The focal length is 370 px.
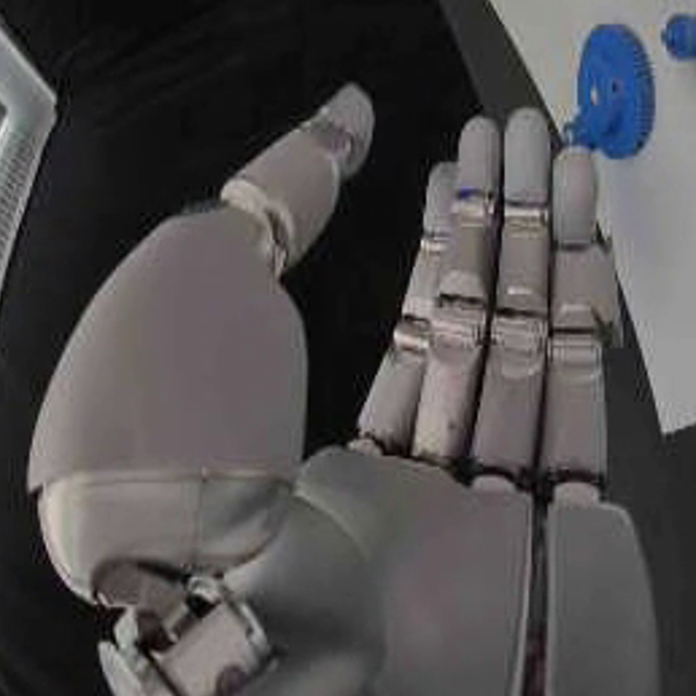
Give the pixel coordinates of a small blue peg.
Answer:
[689, 33]

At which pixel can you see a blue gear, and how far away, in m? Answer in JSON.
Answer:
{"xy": [611, 87], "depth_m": 0.137}

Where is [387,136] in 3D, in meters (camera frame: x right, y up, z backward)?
(0.092, 0.386, -0.771)

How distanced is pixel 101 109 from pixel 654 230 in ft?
5.380

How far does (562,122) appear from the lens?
0.226m

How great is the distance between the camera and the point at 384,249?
737 mm

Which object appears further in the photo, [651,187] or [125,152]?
[125,152]

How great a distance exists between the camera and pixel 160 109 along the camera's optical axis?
99.1 centimetres

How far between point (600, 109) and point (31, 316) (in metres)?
1.524

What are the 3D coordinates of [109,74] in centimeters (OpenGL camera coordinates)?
(-102.0, 87.3, -113.4)

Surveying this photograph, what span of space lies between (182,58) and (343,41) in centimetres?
62.0

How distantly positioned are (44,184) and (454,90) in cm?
157.4

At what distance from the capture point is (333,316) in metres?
0.734

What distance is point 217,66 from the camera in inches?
37.58

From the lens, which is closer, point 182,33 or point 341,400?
point 341,400

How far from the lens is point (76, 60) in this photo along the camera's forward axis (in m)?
1.107

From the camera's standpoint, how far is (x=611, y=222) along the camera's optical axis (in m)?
0.197

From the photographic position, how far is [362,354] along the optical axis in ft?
2.356
